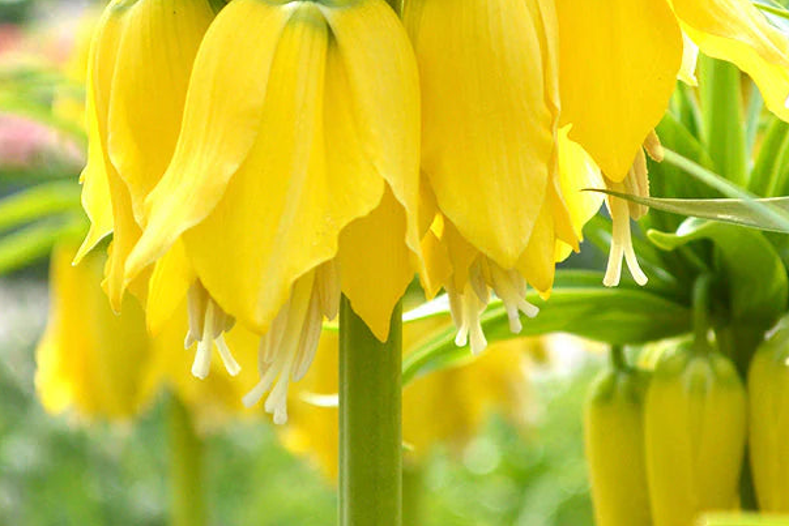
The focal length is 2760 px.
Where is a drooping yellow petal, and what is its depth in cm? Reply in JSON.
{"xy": [486, 94], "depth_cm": 42.9}
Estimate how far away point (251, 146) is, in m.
0.431
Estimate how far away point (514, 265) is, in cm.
43.5
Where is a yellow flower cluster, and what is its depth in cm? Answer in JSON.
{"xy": [404, 122], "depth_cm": 43.0}
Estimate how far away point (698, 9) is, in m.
0.448
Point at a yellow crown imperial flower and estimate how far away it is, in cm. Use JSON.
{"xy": [289, 180], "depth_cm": 43.1}
